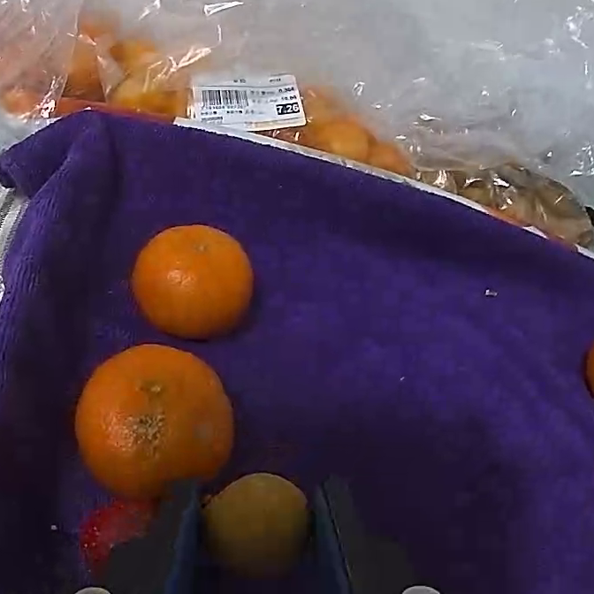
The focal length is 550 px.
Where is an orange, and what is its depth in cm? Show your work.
Position in the image: (152, 414)
Opposite edges: (78, 445), (225, 393)
Apparent size = √((225 - 78)² + (445 - 393)²) = 156 px
Real size ≈ 3.9 cm
Depth = focal length · real size / apparent size = 550 · 3.9 / 156 = 13.8 cm
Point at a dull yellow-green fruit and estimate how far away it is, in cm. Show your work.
Position in the image: (255, 521)
Opposite edges: (255, 473), (255, 576)
Apparent size = 576 - 473 = 103 px
Real size ≈ 2.4 cm
Depth = focal length · real size / apparent size = 550 · 2.4 / 103 = 12.8 cm
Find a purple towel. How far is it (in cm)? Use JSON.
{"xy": [407, 354], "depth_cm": 20.9}
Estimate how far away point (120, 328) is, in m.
0.172
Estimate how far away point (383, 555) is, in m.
0.088
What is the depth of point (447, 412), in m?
0.196
